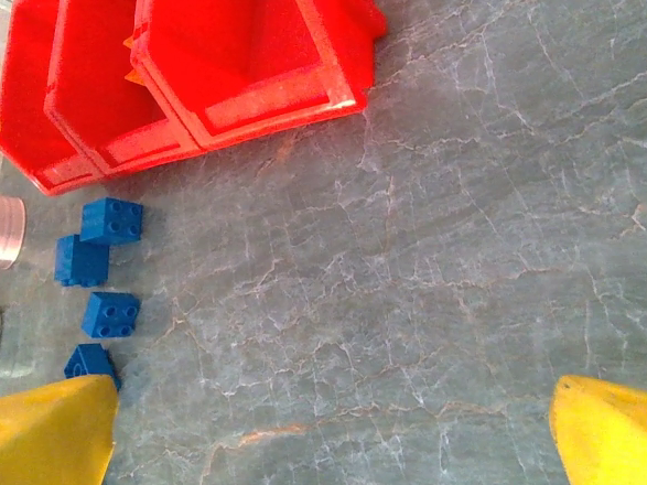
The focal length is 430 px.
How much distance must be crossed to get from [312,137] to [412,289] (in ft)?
0.374

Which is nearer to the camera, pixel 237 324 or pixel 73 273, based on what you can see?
pixel 237 324

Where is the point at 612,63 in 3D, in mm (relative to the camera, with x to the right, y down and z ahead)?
(118, -73, 171)

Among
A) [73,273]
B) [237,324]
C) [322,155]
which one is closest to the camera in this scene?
[322,155]

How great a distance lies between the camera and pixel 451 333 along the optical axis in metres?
0.197

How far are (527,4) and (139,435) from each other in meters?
0.374

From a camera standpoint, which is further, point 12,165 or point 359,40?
point 12,165

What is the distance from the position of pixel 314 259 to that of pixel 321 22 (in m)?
0.124

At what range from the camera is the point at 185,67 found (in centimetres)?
25.8

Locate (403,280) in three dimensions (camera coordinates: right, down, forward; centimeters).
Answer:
(4.0, 1.9, 21.5)

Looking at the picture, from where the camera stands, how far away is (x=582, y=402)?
8.2cm

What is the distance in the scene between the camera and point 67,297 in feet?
1.417

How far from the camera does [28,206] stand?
0.529 m

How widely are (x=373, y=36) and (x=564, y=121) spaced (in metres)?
0.115

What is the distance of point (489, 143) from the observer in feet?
0.647

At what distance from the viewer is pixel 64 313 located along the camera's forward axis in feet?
1.418

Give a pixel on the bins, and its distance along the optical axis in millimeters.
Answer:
[251, 95], 235 millimeters

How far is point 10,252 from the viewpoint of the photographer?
519mm
